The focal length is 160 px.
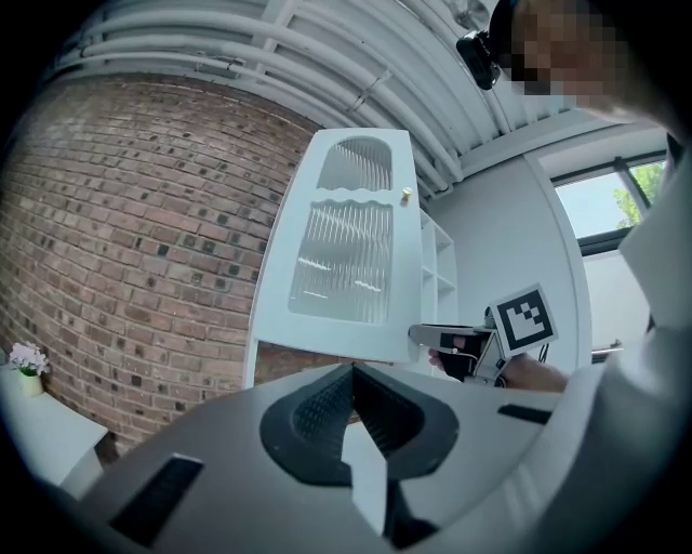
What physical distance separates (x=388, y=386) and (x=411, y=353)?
199mm

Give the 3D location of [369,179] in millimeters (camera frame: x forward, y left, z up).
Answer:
(350, -51, 235)

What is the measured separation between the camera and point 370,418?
81 mm

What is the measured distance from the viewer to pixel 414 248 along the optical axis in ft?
0.95

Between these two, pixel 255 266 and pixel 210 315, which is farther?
pixel 255 266

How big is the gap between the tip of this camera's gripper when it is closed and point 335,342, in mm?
169

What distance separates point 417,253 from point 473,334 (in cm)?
16.8

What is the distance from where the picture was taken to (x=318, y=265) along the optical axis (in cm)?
29.5

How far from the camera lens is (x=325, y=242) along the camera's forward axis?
30.5 cm

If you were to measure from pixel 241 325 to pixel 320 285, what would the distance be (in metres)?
0.42

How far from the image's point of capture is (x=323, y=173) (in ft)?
1.25

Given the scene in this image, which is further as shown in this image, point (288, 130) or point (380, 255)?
point (288, 130)

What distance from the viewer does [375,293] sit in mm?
288

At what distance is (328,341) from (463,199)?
1.67 meters

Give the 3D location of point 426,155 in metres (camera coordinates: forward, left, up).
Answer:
(1.187, -0.713, 1.116)

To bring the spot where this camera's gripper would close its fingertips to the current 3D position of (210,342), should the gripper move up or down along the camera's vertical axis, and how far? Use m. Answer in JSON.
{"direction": "down", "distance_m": 0.163}

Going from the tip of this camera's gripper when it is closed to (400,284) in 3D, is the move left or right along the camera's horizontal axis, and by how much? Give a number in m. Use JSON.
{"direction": "right", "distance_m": 0.084}

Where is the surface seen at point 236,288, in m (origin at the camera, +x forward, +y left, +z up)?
(0.511, 0.393, -0.036)

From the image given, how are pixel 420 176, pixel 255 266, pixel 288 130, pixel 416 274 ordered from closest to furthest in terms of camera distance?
pixel 416 274 < pixel 255 266 < pixel 288 130 < pixel 420 176

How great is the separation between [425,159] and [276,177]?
1051mm

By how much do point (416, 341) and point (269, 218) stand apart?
670 millimetres

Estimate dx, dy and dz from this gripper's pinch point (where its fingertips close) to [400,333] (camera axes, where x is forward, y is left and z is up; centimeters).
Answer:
(14.1, -7.8, -3.7)

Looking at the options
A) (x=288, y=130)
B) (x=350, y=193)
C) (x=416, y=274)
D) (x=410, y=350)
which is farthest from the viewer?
(x=288, y=130)

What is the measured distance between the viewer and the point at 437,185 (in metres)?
1.16

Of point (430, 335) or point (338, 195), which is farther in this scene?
point (338, 195)

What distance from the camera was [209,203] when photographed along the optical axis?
47.5cm

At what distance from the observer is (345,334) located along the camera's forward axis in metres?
0.27
